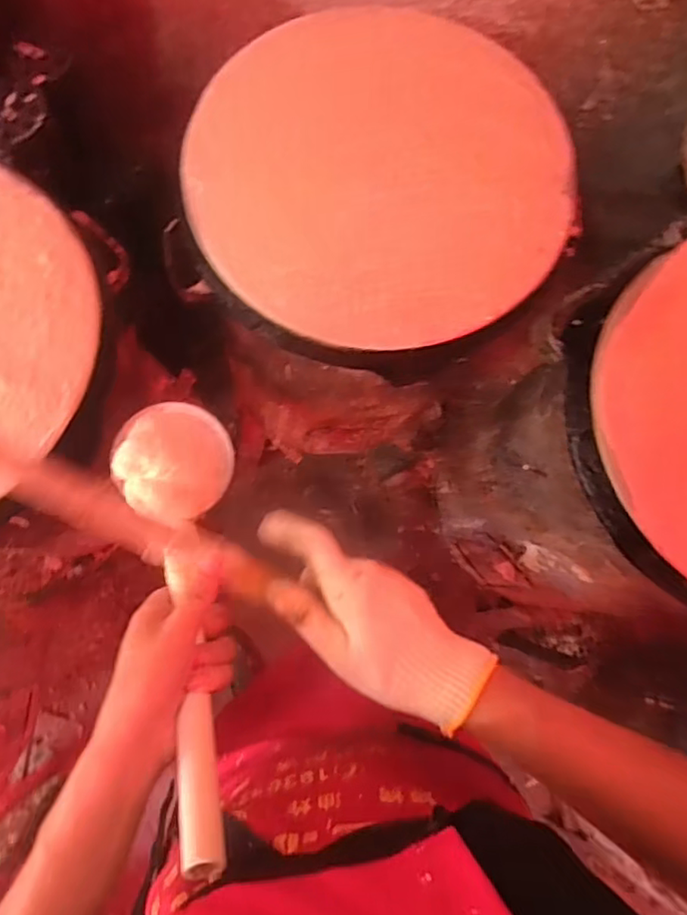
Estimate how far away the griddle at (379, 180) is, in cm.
58.0
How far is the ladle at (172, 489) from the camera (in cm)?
40.0
